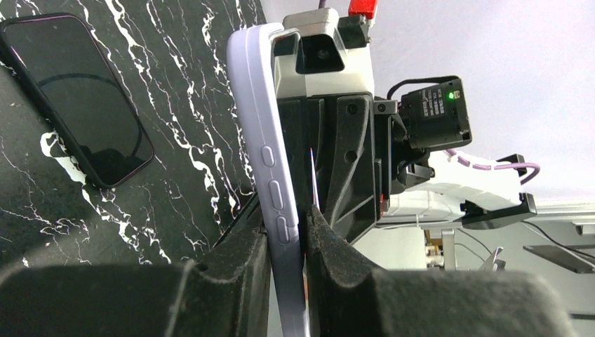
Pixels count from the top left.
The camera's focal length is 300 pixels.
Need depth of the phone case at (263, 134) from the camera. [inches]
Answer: About 3.7 in.
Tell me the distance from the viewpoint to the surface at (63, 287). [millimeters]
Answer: Looks like 31 mm.
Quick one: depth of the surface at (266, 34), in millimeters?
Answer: Close to 92 mm.
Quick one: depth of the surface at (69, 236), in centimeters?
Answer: About 25.5 cm from the camera.
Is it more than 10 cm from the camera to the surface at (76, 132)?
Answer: yes
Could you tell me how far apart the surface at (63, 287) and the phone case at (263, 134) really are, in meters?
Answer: About 0.070 m, straight-line.
